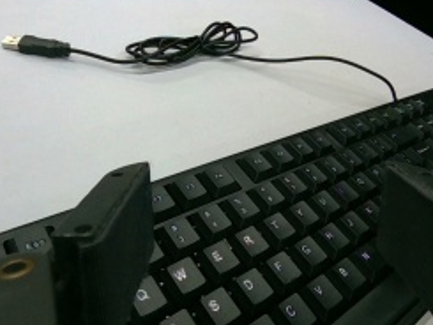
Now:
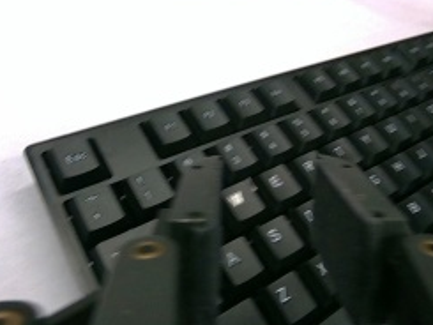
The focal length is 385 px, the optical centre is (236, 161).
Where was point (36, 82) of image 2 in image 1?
[2, 175]
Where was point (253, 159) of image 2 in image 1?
[196, 237]
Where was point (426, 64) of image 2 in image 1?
[355, 141]
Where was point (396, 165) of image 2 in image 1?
[327, 234]
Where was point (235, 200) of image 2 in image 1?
[179, 275]
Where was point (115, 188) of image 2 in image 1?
hidden
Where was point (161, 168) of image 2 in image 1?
hidden
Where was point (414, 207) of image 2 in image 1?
[343, 271]
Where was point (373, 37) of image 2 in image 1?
[312, 119]
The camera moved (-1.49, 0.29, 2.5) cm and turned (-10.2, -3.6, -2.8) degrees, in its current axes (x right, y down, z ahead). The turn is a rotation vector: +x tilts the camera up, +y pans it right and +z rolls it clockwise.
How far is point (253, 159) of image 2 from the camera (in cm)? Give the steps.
In image 1: (196, 237)
Lens distortion: small
Corrected for the turn = (196, 237) rotated by (10.2, 3.6, 2.8) degrees = (219, 166)
Shift in x = 219 − 253 = -34 px
Pixels from centre = 219 − 236 = -17 px
Depth = (focal length × move right − pixels from centre × move ahead) ÷ shift = (385 × (-1.49) − (-17) × 2.5) ÷ (-34) = (-573.65 − (-42.5)) ÷ (-34) = -531.15 ÷ (-34) = 15.6 cm
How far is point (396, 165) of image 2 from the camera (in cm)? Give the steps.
In image 1: (327, 234)
Lens distortion: small
Corrected for the turn = (327, 234) rotated by (10.2, 3.6, 2.8) degrees = (349, 170)
Shift in x = 349 − 396 = -47 px
Pixels from centre = 349 − 236 = 113 px
Depth = (focal length × move right − pixels from centre × move ahead) ÷ shift = (385 × (-1.49) − 113 × 2.5) ÷ (-47) = (-573.65 − 282.5) ÷ (-47) = -856.15 ÷ (-47) = 18.2 cm
